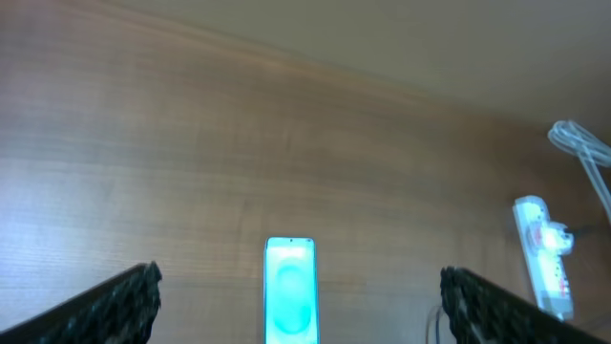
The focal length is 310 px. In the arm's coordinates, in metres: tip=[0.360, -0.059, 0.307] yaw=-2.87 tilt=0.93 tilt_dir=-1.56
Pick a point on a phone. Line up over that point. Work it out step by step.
Phone: pixel (289, 267)
Spot straight below the gripper: (218, 305)
Error right in the image ≈ 0.086 m
Error up in the image ≈ 0.049 m
Image right, in the arm's axes = (cos(yaw), sin(yaw)) = (cos(-2.87), sin(-2.87)) = (-0.963, -0.268)
Image up, in the arm's axes = (-sin(yaw), cos(yaw)) = (0.268, -0.963)
Move = error right × image right + error up × image up = 0.086 × (-0.963, -0.268) + 0.049 × (0.268, -0.963) = (-0.070, -0.070) m
Goal = tip + move = (0.360, -0.059) + (-0.070, -0.070) = (0.290, -0.129) m
Distance to move = √((-0.070)² + (-0.070)²) = 0.099 m
Lined up to begin with (within 0.02 m)? 0.099 ≥ 0.02, so no
